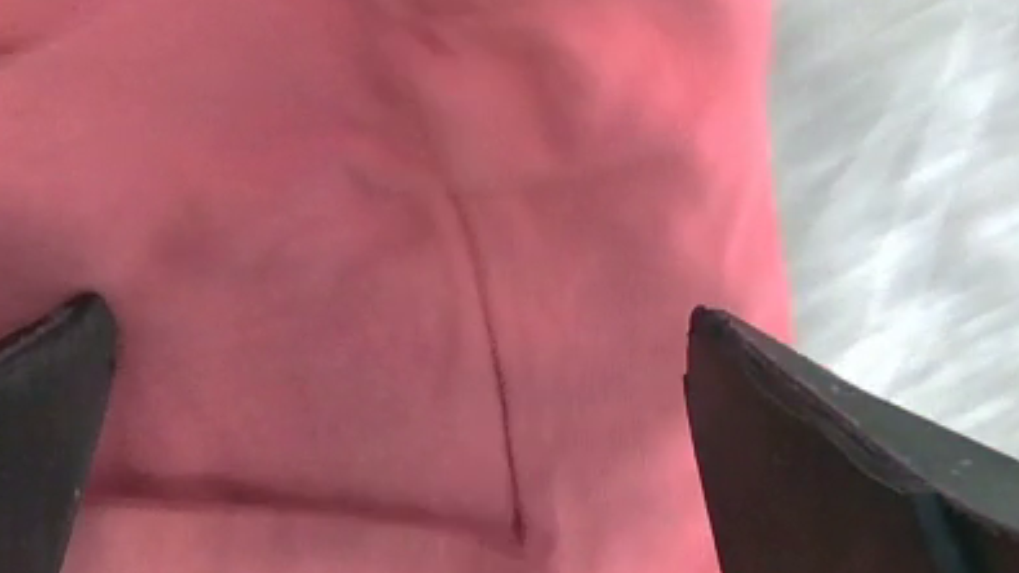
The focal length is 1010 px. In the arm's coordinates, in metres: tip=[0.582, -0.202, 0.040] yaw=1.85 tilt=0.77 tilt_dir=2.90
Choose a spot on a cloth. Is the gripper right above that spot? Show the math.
Cloth: at (346, 55)
Going straight down, the gripper lands at: (349, 291)
Offset right in the picture ≈ 0.000 m
Offset up in the picture ≈ 0.037 m
Picture right, in the arm's axes = (cos(yaw), sin(yaw)) = (cos(1.85), sin(1.85)) = (-0.276, 0.961)
Picture up, in the arm's axes = (-sin(yaw), cos(yaw)) = (-0.961, -0.276)
Move = offset right · picture right + offset up · picture up = 0.000 · (-0.276, 0.961) + 0.037 · (-0.961, -0.276) = (-0.036, -0.010) m
Goal = tip + move = (0.582, -0.202) + (-0.036, -0.010) = (0.546, -0.212) m
Distance to move = √((-0.036)² + (-0.010)²) = 0.037 m
Lined up (within 0.02 m)? 0.037 ≥ 0.02, so no
